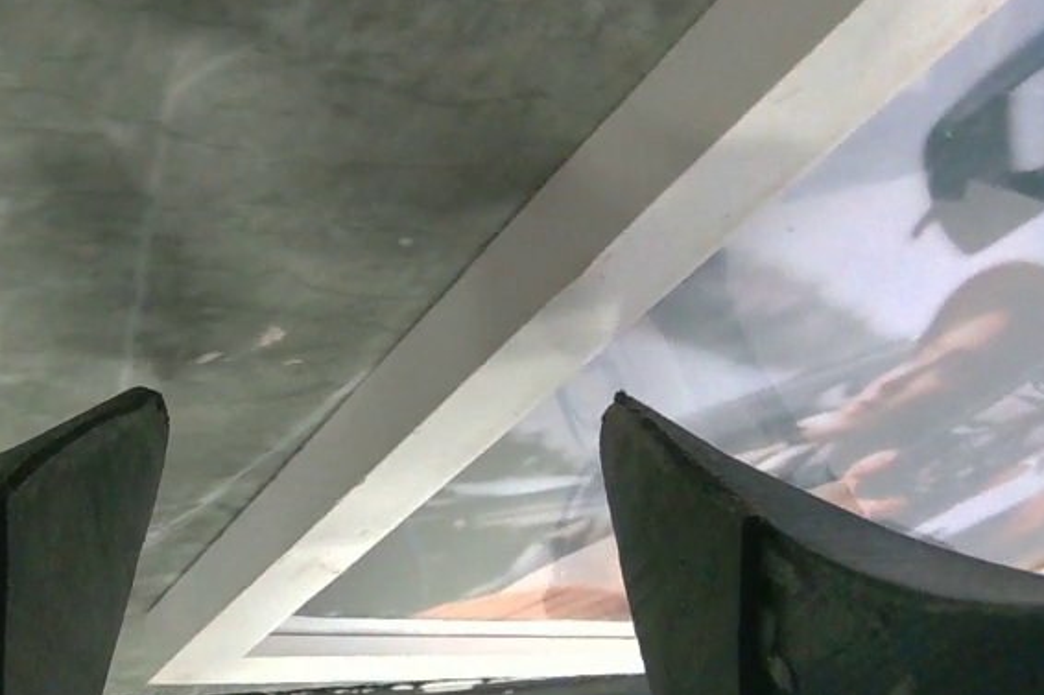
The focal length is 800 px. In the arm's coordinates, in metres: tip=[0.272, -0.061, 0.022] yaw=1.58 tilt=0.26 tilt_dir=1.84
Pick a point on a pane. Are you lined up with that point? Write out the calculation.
Pane: pixel (921, 343)
Going straight down, the gripper lands at: (360, 337)
Offset right in the picture: about 0.138 m
Offset up in the picture: about -0.027 m
Picture right, in the arm's axes = (cos(yaw), sin(yaw)) = (cos(1.58), sin(1.58)) = (-0.009, 1.000)
Picture up, in the arm's axes = (-sin(yaw), cos(yaw)) = (-1.000, -0.009)
Move = offset right * picture right + offset up * picture up = 0.138 * (-0.009, 1.000) + (-0.027) * (-1.000, -0.009) = (0.026, 0.138) m
New position = tip + move = (0.272, -0.061) + (0.026, 0.138) = (0.298, 0.077) m
Distance to move = sqrt(0.026^2 + 0.138^2) = 0.140 m
Lined up (within 0.02 m)? 0.140 >= 0.02, so no
